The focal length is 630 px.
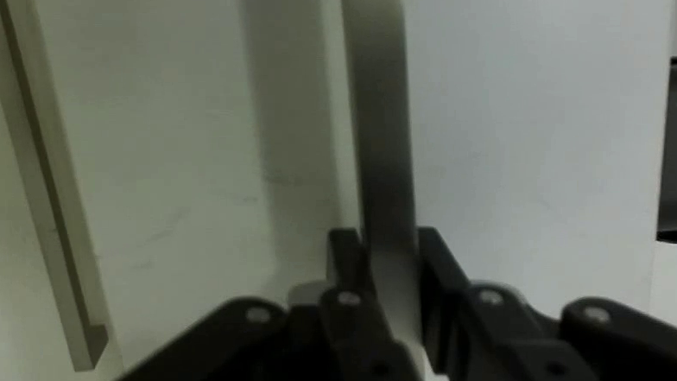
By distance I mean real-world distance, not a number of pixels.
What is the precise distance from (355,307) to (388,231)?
0.107 feet

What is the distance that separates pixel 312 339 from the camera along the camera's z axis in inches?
4.81

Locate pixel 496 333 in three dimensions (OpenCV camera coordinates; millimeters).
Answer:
(28, 26, 116)

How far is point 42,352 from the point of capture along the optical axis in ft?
1.30

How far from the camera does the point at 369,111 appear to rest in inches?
5.79

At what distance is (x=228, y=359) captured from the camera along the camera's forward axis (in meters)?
0.10

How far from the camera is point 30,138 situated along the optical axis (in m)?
0.31

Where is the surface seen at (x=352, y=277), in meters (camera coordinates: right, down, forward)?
(0.003, 0.019, 0.139)

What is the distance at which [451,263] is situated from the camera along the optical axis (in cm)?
15.0

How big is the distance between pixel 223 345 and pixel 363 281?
0.129 feet

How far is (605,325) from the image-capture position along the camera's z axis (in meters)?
0.12

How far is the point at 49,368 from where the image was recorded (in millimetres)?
402

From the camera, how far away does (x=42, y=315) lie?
15.25 inches

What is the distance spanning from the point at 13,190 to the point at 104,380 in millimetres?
141

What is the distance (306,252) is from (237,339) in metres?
0.09

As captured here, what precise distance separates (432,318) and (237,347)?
0.05 metres

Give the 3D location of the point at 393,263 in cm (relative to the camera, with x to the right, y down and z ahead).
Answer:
(1.3, 1.7, 15.4)
